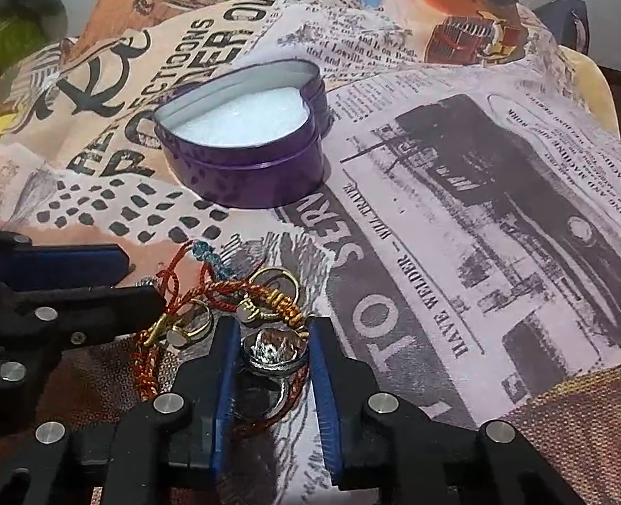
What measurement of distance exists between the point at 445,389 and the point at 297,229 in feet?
0.295

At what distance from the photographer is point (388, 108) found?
8.72 inches

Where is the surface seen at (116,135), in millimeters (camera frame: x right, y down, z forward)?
(-128, -78, 226)

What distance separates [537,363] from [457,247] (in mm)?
56

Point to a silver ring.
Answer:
(272, 350)

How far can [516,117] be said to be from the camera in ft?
0.666

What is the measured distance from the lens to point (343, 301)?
0.139m

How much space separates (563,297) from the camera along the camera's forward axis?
0.122 meters

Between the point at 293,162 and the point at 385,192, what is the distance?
0.044 metres

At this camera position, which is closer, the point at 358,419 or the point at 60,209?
the point at 358,419

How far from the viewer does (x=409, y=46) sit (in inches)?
11.69

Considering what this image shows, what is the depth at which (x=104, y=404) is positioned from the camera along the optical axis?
11.9 centimetres

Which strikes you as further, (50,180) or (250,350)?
(50,180)

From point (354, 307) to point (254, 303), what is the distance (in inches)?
1.46

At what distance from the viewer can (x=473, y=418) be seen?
0.103 m

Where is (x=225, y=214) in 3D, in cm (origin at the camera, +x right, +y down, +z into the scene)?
(-4.0, -1.8, 18.1)

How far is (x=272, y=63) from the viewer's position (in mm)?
222

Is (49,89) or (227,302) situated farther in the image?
(49,89)
